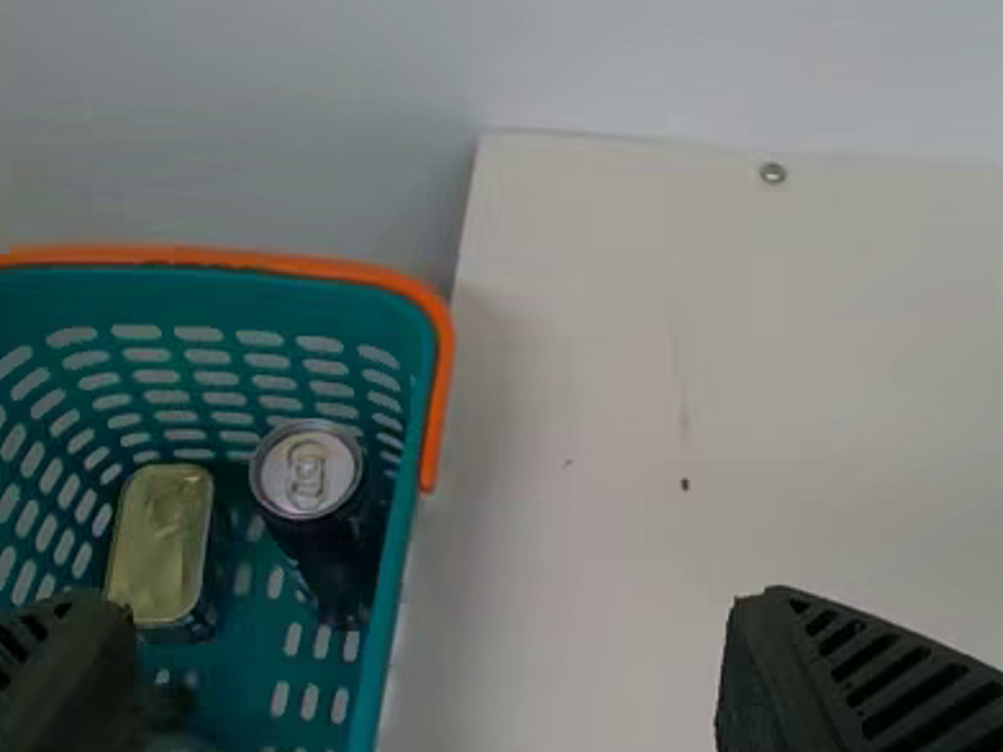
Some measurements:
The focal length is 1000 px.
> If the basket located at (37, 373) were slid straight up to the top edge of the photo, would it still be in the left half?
yes
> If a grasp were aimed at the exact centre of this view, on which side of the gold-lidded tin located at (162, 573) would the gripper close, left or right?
right
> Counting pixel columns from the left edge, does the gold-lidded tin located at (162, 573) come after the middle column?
no
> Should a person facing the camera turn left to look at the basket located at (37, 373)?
no
